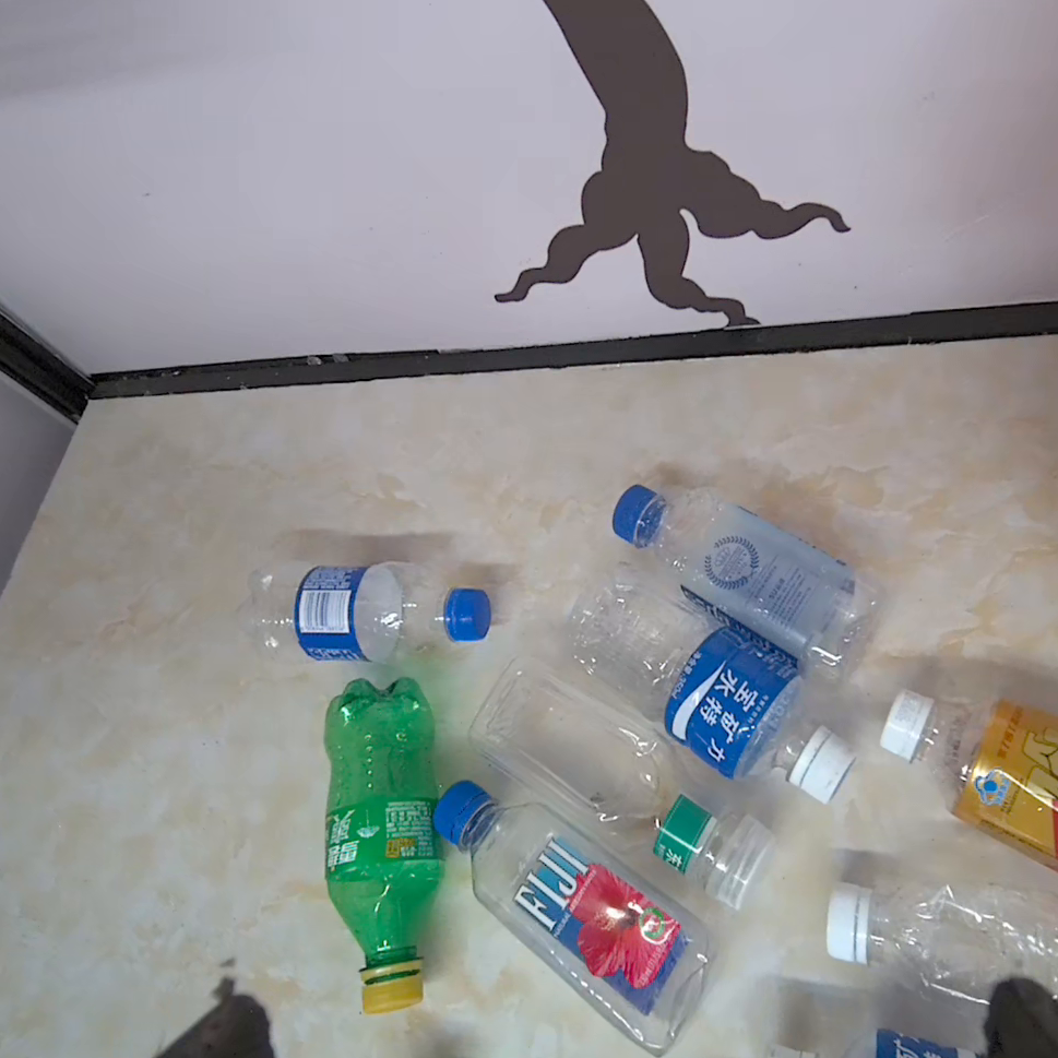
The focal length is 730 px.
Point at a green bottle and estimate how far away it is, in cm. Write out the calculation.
Pixel: (384, 867)
Opposite edges: (327, 846), (437, 846)
Size in pixels = 437 - 327 = 110 px
Real size ~ 5.6 cm
Depth = focal length * real size / size in pixels = 730 * 5.6 / 110 = 37.2 cm
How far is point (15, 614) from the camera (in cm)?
59.1
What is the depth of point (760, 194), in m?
0.466
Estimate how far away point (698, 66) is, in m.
0.405
